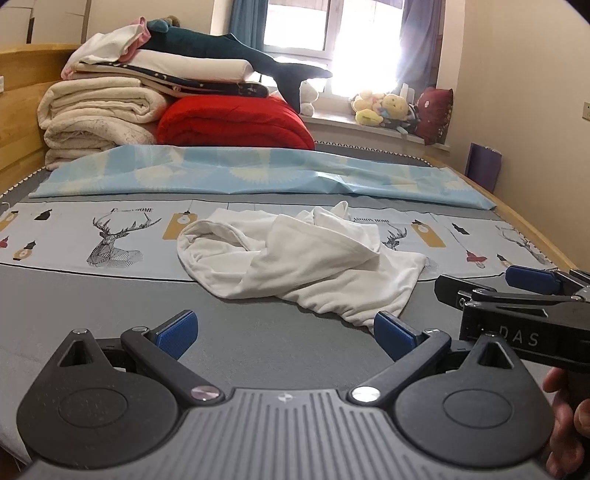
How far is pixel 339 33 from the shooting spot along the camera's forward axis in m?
1.77

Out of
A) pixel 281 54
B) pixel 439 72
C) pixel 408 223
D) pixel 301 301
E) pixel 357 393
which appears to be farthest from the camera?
pixel 281 54

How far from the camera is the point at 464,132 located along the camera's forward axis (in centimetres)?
135.0

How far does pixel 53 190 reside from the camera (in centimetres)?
65.8

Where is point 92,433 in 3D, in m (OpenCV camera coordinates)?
(-0.042, 0.040, 0.037)

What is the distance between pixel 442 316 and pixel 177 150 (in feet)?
3.00

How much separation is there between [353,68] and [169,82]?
1.75 metres

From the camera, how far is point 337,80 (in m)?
2.02

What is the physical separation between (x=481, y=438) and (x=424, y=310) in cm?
44.1

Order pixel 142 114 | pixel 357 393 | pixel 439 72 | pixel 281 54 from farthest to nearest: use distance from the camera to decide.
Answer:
pixel 281 54, pixel 439 72, pixel 142 114, pixel 357 393

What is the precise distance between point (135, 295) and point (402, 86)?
2105 mm

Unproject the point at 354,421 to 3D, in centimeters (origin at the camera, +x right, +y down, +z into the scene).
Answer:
(1.5, 3.9, 5.1)

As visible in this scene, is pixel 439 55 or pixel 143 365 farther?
pixel 439 55

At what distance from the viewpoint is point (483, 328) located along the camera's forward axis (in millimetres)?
115

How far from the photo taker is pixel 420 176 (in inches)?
41.43

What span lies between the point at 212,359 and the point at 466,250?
0.67 meters

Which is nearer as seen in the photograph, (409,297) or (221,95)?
(409,297)

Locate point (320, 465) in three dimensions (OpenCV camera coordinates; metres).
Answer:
(0.006, 0.041, 0.039)

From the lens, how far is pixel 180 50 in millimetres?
852

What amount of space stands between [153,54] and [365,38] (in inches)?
72.23

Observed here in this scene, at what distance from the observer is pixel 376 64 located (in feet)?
6.21

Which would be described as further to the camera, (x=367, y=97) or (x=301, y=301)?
(x=367, y=97)

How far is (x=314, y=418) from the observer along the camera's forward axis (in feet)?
0.17
